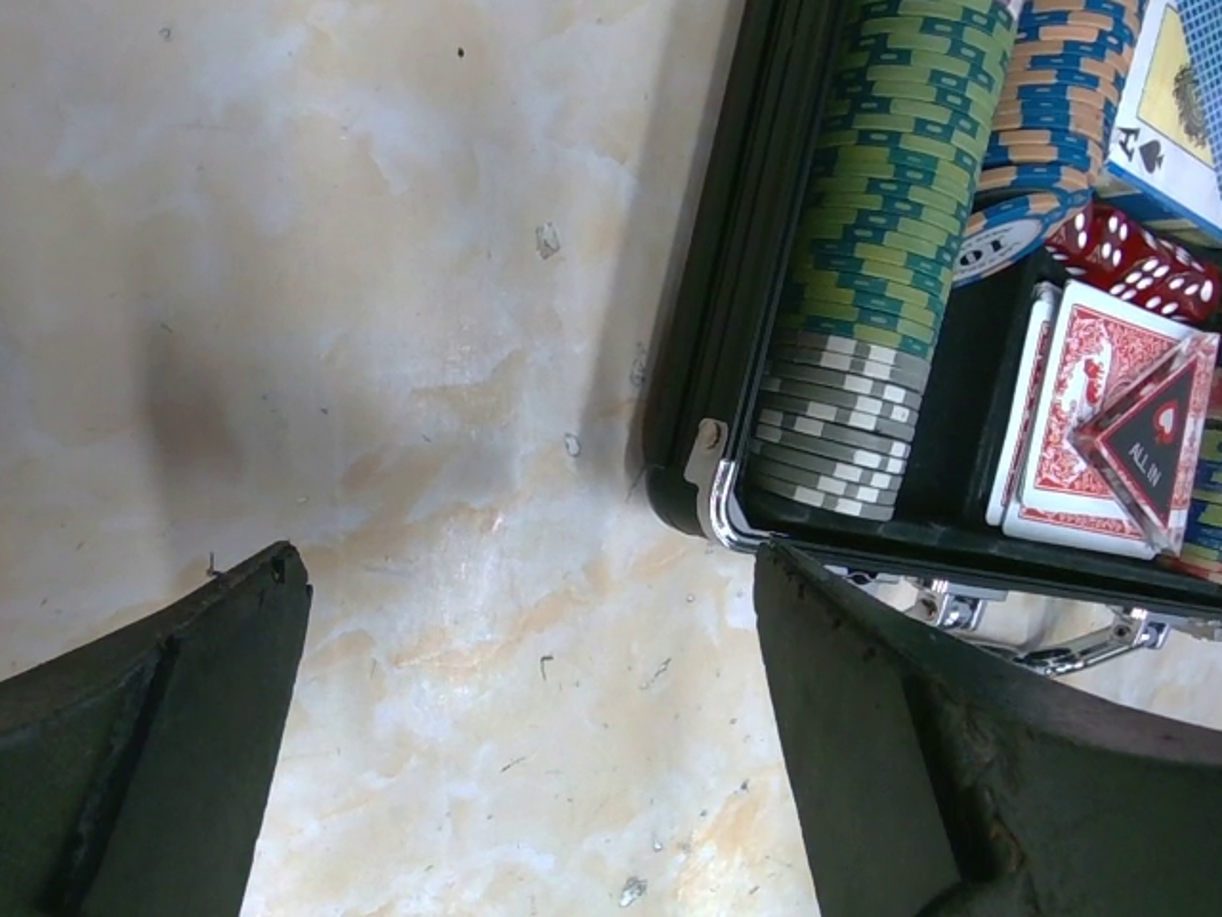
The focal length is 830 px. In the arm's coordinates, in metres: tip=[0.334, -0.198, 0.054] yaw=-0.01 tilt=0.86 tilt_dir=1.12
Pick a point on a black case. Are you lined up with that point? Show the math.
Black case: pixel (934, 543)
Where the gripper would land, going straight down: (450, 526)
Error right in the picture ≈ 0.109 m
Error up in the picture ≈ -0.006 m
Picture right, in the arm's axes = (cos(yaw), sin(yaw)) = (cos(-0.01), sin(-0.01)) = (1.000, -0.010)
Picture up, in the arm's axes = (-sin(yaw), cos(yaw)) = (0.010, 1.000)
Move = error right × picture right + error up × picture up = 0.109 × (1.000, -0.010) + (-0.006) × (0.010, 1.000) = (0.109, -0.007) m
New position = tip + move = (0.334, -0.198) + (0.109, -0.007) = (0.443, -0.205) m
Length of the move = √(0.109² + (-0.007)²) = 0.109 m
Lined up (within 0.02 m)? 0.109 ≥ 0.02, so no
